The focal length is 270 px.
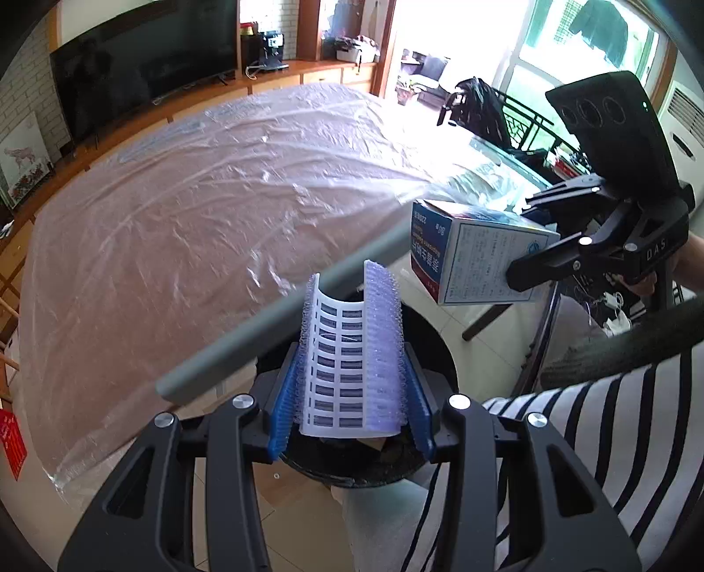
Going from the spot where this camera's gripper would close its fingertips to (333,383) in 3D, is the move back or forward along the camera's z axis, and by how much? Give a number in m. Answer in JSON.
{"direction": "back", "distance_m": 0.042}

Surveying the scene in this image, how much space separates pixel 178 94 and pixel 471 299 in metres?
2.07

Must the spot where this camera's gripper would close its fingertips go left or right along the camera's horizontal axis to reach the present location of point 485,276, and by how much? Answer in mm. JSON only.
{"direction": "right", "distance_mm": 70}

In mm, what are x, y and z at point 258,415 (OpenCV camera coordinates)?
(-28, 39, 73)

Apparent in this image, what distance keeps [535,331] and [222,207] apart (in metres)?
1.34

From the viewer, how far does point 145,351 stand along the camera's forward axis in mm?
151

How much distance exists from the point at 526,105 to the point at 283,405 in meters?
2.46

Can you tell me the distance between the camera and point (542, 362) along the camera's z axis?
0.78m

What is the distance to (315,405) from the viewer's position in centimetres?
8.6

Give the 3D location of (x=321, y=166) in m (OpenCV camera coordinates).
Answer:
(-0.030, -0.137, 0.279)

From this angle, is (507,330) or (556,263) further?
(507,330)

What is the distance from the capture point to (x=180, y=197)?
0.23 metres

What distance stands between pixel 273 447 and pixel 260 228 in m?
0.19

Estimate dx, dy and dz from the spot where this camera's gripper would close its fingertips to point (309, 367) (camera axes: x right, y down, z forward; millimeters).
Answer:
(-14, -7, -38)

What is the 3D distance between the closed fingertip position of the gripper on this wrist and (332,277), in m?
0.07

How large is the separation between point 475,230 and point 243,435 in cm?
12.3

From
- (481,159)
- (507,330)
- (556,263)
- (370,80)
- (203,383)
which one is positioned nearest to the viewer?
(556,263)

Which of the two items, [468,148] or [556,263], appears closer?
[556,263]

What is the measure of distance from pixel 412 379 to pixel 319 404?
33mm

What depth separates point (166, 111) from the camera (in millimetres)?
1040

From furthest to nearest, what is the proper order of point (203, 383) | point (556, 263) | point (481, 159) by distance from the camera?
point (481, 159) → point (203, 383) → point (556, 263)

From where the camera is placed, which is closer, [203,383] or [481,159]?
[203,383]

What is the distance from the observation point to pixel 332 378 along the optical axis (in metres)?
0.09

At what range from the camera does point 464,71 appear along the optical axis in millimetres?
1937

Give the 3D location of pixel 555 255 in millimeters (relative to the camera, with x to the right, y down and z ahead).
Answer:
(107, -17, 109)

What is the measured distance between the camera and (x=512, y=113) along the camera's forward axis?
1.51 m

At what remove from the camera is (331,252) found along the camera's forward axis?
0.21 metres
